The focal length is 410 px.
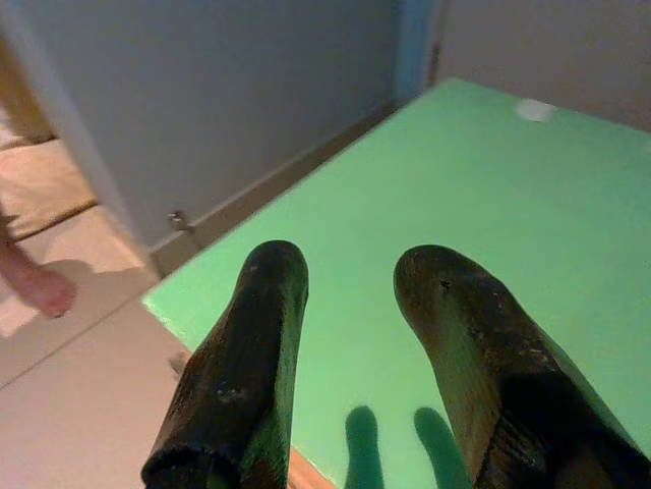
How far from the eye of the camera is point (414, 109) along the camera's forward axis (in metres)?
0.415

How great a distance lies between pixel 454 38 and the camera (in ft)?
3.264

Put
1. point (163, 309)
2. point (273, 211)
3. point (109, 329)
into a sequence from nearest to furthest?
point (163, 309), point (273, 211), point (109, 329)

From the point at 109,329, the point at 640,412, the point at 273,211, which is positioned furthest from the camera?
the point at 109,329

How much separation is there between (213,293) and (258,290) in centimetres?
18.8

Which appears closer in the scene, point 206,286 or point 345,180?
point 206,286

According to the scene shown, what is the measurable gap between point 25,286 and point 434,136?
0.889 metres

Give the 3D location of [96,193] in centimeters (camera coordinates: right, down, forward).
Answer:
(-49.1, -10.1, 88.7)

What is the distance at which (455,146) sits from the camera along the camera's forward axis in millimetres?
362

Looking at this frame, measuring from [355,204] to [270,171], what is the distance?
68.7cm

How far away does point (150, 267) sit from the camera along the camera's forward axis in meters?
0.889

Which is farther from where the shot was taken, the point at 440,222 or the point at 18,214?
the point at 18,214

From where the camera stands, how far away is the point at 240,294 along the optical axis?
0.243ft

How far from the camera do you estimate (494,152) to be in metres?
0.355

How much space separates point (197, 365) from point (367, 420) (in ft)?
0.498

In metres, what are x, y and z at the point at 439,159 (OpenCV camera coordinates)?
(0.099, -0.068, 0.347)

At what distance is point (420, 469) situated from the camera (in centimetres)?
17.8

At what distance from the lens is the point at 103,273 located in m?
0.921

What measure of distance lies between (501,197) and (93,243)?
959mm

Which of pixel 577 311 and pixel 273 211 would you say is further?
pixel 273 211

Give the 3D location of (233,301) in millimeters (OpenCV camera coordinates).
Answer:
(-17, 11, 77)

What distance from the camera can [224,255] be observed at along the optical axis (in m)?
0.273

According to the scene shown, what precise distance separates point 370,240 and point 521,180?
142 mm
